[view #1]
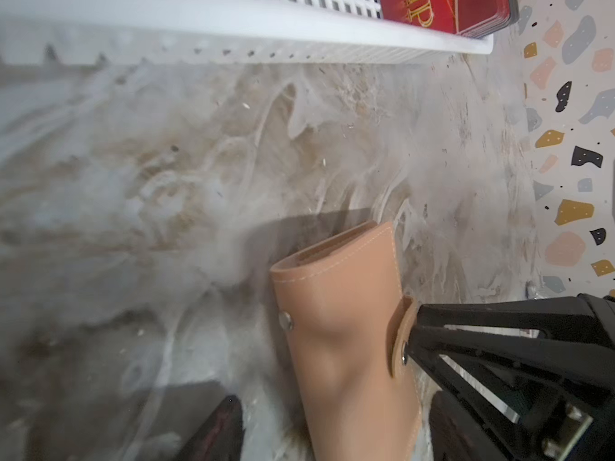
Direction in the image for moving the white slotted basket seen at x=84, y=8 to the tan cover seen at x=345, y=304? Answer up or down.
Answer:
down
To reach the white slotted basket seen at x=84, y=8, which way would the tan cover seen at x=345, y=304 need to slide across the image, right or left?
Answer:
left
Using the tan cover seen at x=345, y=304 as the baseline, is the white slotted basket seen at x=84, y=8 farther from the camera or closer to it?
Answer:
closer
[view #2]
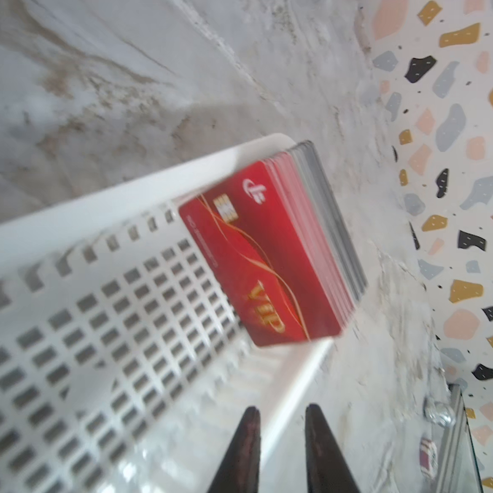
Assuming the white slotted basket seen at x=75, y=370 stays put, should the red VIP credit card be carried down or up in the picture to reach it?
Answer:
down
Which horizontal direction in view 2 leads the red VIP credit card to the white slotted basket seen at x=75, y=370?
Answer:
left
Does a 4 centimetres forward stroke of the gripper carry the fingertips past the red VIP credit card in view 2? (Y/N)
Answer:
N
